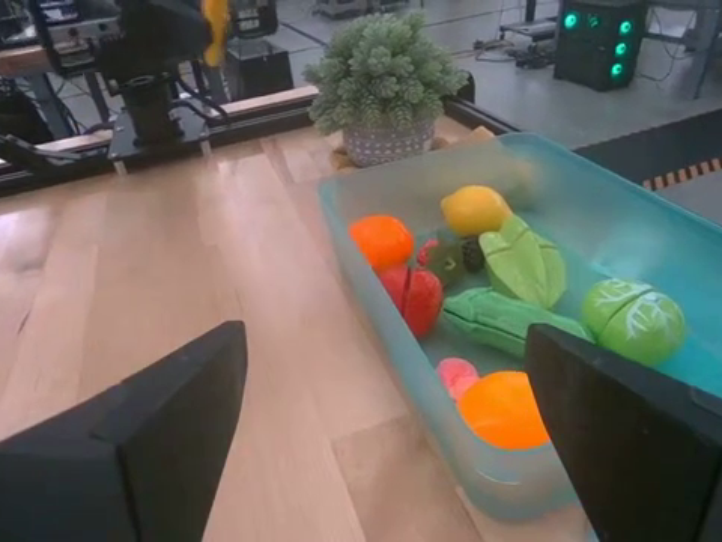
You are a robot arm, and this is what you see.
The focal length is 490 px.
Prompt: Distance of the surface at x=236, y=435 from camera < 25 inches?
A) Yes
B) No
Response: A

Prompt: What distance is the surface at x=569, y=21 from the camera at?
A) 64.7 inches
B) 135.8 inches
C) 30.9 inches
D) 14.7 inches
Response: B

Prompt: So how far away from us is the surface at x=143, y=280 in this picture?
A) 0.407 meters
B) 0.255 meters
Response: A

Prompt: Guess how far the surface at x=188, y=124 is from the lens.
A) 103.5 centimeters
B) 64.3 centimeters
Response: B

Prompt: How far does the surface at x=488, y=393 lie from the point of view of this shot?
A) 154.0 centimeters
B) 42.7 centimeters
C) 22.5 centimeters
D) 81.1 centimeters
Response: C

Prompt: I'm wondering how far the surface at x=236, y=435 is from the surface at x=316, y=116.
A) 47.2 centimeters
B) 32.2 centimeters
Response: B

